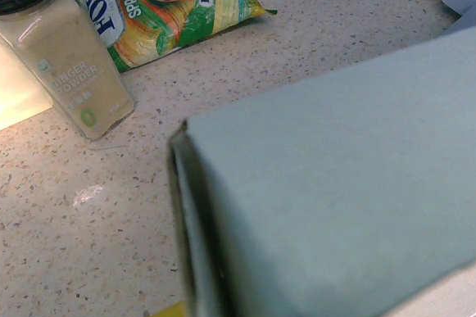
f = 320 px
Cropping away the half of the image without the part of the snack bag seen at [142, 23], which half would be kept, left or right?
left
Trimming one side off the image so that the small bottle seen at [50, 32] is cut out, which side goes, the left or right?
left
